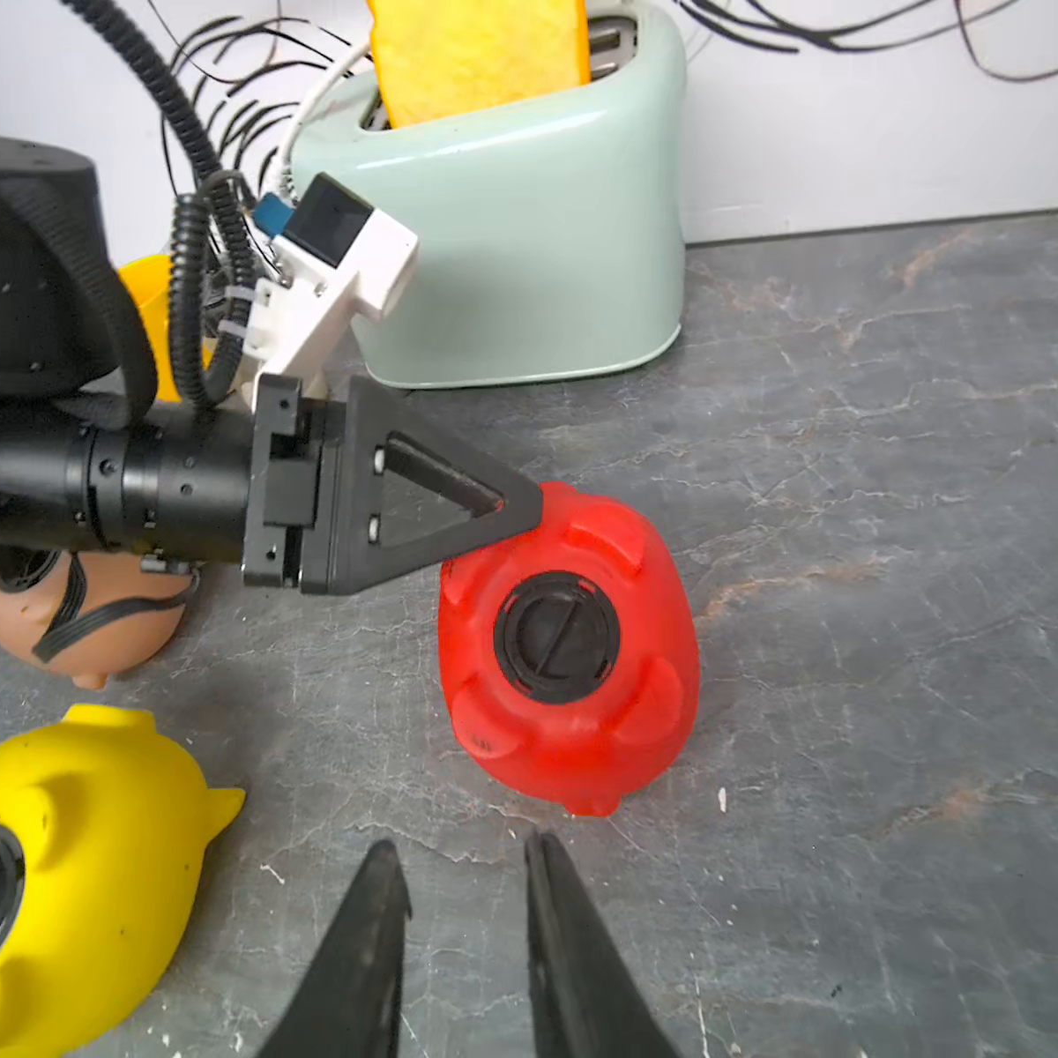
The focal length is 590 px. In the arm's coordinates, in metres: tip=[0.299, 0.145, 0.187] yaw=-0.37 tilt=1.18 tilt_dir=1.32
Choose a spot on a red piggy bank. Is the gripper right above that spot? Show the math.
Red piggy bank: pixel (569, 642)
Spot straight below the gripper: (583, 980)
Offset right in the picture ≈ 0.014 m (measured in the arm's xy plane; from this camera angle, the point appears left of the landing spot)
Offset up in the picture ≈ 0.082 m
Picture right, in the arm's axes = (cos(yaw), sin(yaw)) = (cos(-0.37), sin(-0.37)) = (0.932, -0.362)
Picture up, in the arm's axes = (-sin(yaw), cos(yaw)) = (0.362, 0.932)
Move = offset right × picture right + offset up × picture up = 0.014 × (0.932, -0.362) + 0.082 × (0.362, 0.932) = (0.043, 0.071) m
Target = tip + move = (0.299, 0.145) + (0.043, 0.071) = (0.342, 0.216) m
Length of the move = √(0.043² + 0.071²) = 0.083 m
Lined up (within 0.02 m)? 0.083 ≥ 0.02, so no
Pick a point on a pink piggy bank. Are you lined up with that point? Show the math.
Pink piggy bank: pixel (93, 631)
Spot straight below the gripper: (583, 980)
Offset right in the picture ≈ -0.230 m
Offset up in the picture ≈ 0.134 m
Picture right, in the arm's axes = (cos(yaw), sin(yaw)) = (cos(-0.37), sin(-0.37)) = (0.932, -0.362)
Picture up, in the arm's axes = (-sin(yaw), cos(yaw)) = (0.362, 0.932)
Move = offset right × picture right + offset up × picture up = -0.230 × (0.932, -0.362) + 0.134 × (0.362, 0.932) = (-0.166, 0.208) m
Target = tip + move = (0.299, 0.145) + (-0.166, 0.208) = (0.133, 0.353) m
Length of the move = √((-0.166)² + 0.208²) = 0.266 m
Lined up (within 0.02 m)? 0.266 ≥ 0.02, so no
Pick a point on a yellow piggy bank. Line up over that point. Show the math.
Yellow piggy bank: pixel (38, 880)
Spot straight below the gripper: (583, 980)
Offset right in the picture ≈ -0.175 m
Offset up in the picture ≈ 0.019 m
Picture right, in the arm's axes = (cos(yaw), sin(yaw)) = (cos(-0.37), sin(-0.37)) = (0.932, -0.362)
Picture up, in the arm's axes = (-sin(yaw), cos(yaw)) = (0.362, 0.932)
Move = offset right × picture right + offset up × picture up = -0.175 × (0.932, -0.362) + 0.019 × (0.362, 0.932) = (-0.156, 0.081) m
Target = tip + move = (0.299, 0.145) + (-0.156, 0.081) = (0.143, 0.226) m
Length of the move = √((-0.156)² + 0.081²) = 0.176 m
Lined up before moving (within 0.02 m)? 0.176 ≥ 0.02, so no
